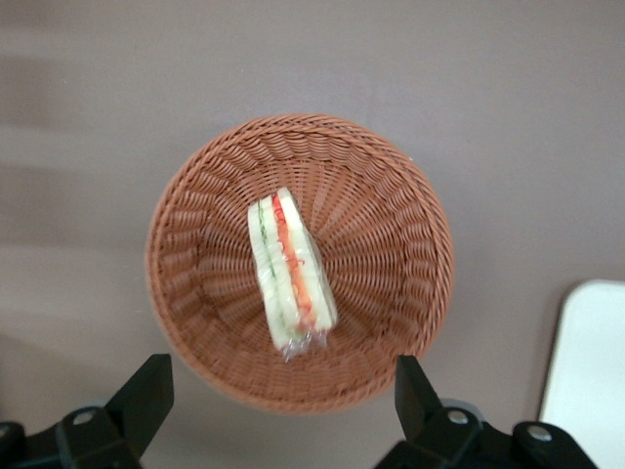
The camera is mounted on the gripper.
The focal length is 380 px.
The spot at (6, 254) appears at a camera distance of 0.42 m.
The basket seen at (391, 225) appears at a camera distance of 0.39 m.
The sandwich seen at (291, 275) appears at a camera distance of 0.31 m.
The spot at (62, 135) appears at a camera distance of 0.40 m.
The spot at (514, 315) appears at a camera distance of 0.42 m.
